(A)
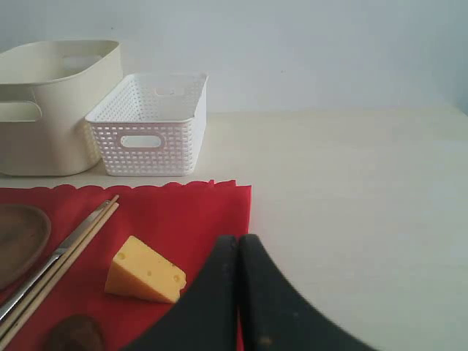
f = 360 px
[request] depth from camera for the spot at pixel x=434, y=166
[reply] ~522 millimetres.
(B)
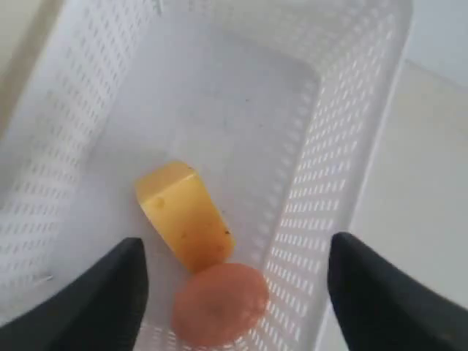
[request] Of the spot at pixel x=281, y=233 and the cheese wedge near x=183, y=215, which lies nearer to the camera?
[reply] The cheese wedge near x=183, y=215.
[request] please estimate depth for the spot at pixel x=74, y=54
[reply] ~170 millimetres.
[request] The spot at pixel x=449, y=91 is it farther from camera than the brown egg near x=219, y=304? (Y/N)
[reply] Y.
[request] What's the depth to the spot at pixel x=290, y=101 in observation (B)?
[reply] ~250 millimetres.
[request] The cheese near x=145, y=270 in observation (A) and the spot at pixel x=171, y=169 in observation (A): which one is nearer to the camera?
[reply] The cheese near x=145, y=270 in observation (A).
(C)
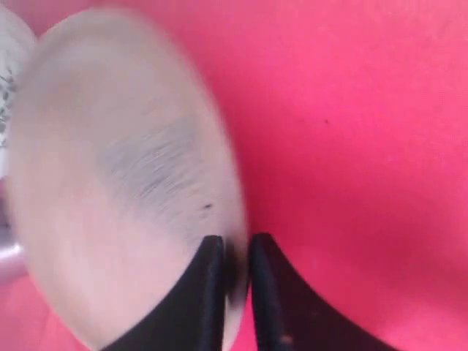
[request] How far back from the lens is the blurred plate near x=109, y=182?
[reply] ~155 millimetres.
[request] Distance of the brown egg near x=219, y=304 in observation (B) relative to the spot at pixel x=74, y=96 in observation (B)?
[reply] ~130 millimetres.
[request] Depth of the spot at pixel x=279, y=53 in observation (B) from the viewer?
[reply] ~253 millimetres.
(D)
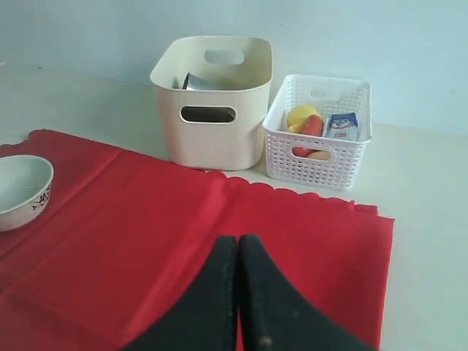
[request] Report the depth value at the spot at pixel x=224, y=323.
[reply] ~69 millimetres.
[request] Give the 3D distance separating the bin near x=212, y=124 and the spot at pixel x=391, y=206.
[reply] ~270 millimetres.
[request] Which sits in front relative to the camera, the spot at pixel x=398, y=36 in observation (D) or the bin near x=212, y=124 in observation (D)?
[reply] The bin near x=212, y=124 in observation (D).
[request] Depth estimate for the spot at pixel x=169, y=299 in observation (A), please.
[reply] ~327 millimetres.
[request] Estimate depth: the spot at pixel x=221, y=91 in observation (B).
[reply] ~244 millimetres.
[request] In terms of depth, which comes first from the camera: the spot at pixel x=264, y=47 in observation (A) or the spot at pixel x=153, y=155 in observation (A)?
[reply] The spot at pixel x=153, y=155 in observation (A).
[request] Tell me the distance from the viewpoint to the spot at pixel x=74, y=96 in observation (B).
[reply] ~184 millimetres.
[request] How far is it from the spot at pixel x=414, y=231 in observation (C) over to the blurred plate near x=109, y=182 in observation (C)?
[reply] ~117 millimetres.
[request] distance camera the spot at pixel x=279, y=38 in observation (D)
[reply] ~673 millimetres.
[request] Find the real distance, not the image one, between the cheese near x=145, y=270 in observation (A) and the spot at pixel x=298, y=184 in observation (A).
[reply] ~247 millimetres.
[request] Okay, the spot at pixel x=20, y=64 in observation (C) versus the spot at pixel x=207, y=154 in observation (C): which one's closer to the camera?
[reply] The spot at pixel x=207, y=154 in observation (C).
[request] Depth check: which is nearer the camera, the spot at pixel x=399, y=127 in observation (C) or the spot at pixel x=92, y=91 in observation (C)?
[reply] The spot at pixel x=399, y=127 in observation (C).
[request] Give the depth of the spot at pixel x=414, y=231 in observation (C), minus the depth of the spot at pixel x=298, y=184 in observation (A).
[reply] -396 millimetres.
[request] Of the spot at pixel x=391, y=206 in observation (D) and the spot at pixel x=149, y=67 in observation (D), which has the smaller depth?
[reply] The spot at pixel x=391, y=206 in observation (D).
